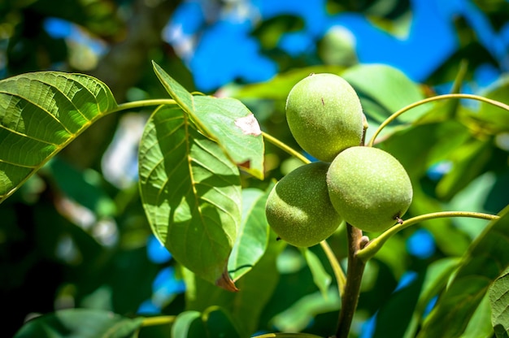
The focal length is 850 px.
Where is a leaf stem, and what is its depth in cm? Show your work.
Position in the image: (412, 221)
Endpoints: (357, 253), (498, 216)
Span in the image = √((498 - 357)² + (253 - 216)²) = 146 px
True span ≈ 7.6 cm
Distance from the camera = focal length × true span / span in the image = 850 × 7.6 / 146 = 44.2 cm
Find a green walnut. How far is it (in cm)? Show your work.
Position in the image: (324, 115)
Endpoints: (311, 74), (337, 154)
Span in the image = √((337 - 311)² + (154 - 74)²) = 84 px
True span ≈ 4.4 cm
Distance from the camera = focal length × true span / span in the image = 850 × 4.4 / 84 = 44.5 cm
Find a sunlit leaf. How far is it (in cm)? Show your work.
Position in the image: (189, 193)
Endpoints: (162, 107), (219, 283)
Span in the image = √((219 - 162)² + (283 - 107)²) = 185 px
True span ≈ 10.7 cm
Distance from the camera = focal length × true span / span in the image = 850 × 10.7 / 185 = 49.2 cm
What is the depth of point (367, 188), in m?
0.421
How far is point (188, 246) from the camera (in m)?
0.487
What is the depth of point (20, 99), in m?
0.435
